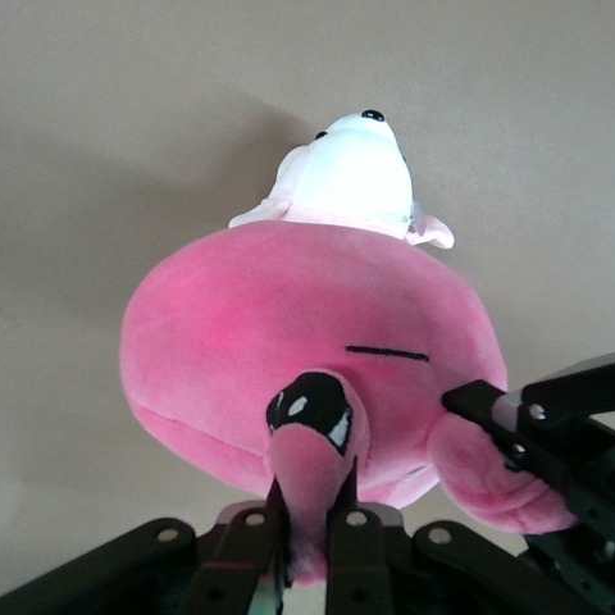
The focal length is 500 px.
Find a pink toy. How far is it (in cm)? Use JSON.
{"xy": [291, 351], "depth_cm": 18.6}
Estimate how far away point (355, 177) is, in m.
0.32
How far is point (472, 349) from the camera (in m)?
0.20
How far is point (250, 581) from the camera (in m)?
0.09
